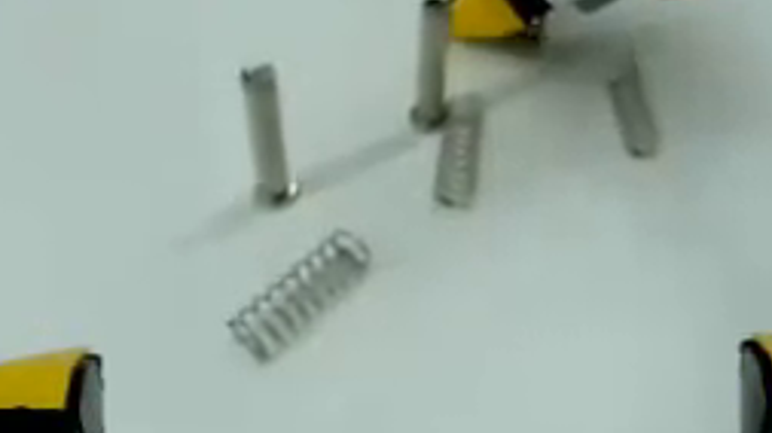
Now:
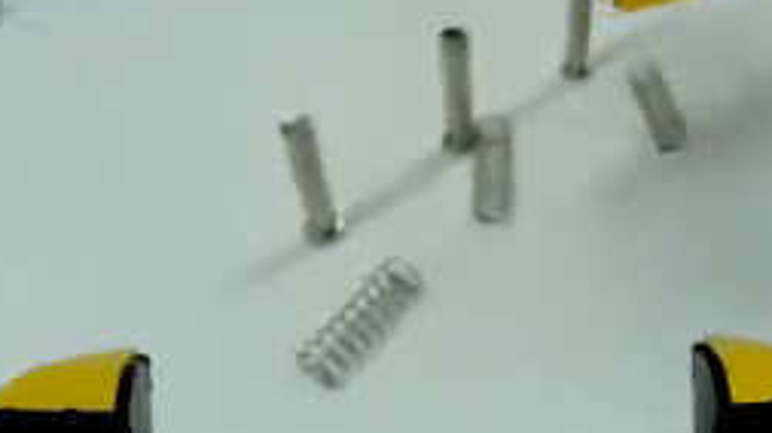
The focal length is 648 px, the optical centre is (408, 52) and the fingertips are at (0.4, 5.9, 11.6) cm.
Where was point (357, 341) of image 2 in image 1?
[295, 314]
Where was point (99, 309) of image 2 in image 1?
[40, 253]
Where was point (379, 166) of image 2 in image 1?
[341, 131]
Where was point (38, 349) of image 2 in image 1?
out of view
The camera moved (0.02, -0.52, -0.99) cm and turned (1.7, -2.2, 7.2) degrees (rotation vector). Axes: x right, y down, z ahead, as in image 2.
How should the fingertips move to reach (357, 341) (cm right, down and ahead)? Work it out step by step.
Match in image 1: (295, 314)
Lens distortion: too large to triangulate
Depth: about 20.7 cm
Right of the camera: about -1.8 cm
Down from the camera: about 10.0 cm
Offset = (right, down, depth) - fingertips = (-1.8, 10.0, 20.7) - (0.4, 5.9, 11.6) = (-2.2, 4.1, 9.1) cm
Between the fingers? no
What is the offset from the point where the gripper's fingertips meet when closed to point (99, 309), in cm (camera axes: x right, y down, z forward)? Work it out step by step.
Match in image 1: (40, 253)
Lens distortion: too large to triangulate
Depth: about 22.4 cm
Right of the camera: about -12.4 cm
Down from the camera: about 10.3 cm
Offset = (right, down, depth) - fingertips = (-12.4, 10.3, 22.4) - (0.4, 5.9, 11.6) = (-12.8, 4.4, 10.8) cm
Between the fingers? no
